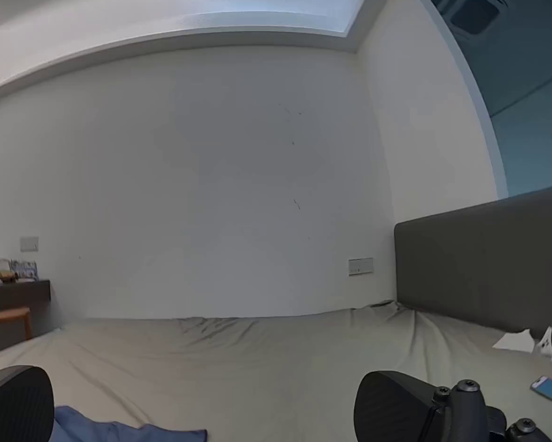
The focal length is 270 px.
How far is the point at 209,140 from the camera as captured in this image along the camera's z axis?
1.572m

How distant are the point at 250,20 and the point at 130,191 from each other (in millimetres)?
1570

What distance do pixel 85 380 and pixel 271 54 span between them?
2.153 metres

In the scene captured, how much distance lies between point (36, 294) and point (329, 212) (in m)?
1.879

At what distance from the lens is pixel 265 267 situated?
1.535 m

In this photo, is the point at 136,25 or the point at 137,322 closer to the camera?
the point at 137,322

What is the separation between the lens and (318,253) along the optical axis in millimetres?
1604

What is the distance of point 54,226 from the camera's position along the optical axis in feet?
4.266

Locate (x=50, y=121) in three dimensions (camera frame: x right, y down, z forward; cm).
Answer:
(-156.3, -77.5, 136.9)

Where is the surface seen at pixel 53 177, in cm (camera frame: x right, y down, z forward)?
(-144.4, -32.2, 133.4)

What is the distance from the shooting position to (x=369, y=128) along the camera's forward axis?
180.3cm

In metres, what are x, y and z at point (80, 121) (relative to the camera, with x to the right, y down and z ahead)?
(-1.292, -0.722, 1.417)

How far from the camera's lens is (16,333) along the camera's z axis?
0.849 m

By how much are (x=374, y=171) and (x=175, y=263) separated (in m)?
1.405

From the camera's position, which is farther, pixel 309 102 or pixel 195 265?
pixel 309 102

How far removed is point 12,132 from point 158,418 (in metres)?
2.255

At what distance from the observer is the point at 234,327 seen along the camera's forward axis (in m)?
1.256

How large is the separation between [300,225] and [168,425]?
129.5cm

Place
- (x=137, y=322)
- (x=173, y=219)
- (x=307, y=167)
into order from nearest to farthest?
(x=137, y=322)
(x=173, y=219)
(x=307, y=167)

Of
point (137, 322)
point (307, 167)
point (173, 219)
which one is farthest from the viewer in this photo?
point (307, 167)

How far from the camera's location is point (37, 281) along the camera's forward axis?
1.141 m

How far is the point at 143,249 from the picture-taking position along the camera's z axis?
1.410m
